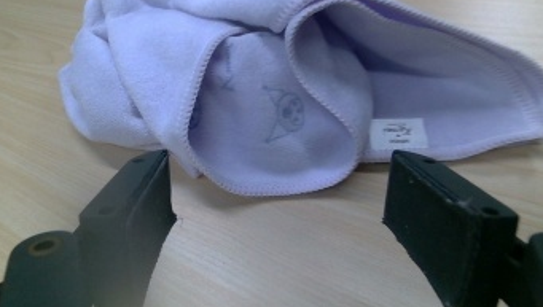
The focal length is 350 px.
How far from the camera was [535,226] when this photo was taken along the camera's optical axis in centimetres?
16.8

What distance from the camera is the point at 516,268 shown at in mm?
69

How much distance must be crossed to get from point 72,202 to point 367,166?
17.9cm

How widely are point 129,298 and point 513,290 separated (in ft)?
0.248

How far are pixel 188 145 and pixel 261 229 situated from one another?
58mm

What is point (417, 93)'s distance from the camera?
209 millimetres

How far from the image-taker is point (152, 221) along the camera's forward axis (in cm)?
8.1

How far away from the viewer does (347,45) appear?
0.196 m

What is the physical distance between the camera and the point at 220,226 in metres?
0.185

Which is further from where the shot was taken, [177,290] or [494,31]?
[494,31]

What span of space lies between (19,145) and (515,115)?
327mm

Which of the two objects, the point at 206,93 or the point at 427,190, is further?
the point at 206,93

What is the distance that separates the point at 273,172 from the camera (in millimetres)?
190

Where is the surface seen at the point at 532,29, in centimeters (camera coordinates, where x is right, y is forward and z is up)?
(18.8, 26.1, 9.0)

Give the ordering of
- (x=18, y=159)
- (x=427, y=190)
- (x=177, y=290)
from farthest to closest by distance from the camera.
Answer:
(x=18, y=159) > (x=177, y=290) > (x=427, y=190)

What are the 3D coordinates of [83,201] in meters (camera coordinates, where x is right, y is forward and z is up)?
(-0.117, 0.207, -0.030)

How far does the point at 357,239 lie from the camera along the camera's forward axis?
172 mm

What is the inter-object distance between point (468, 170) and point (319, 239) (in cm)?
9.0

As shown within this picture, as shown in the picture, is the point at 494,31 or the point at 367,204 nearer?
the point at 367,204

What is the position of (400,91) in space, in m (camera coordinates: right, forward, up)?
(0.076, 0.211, 0.037)

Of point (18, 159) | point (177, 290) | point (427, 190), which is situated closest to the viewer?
point (427, 190)

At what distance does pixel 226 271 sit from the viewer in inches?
6.66

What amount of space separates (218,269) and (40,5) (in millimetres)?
425
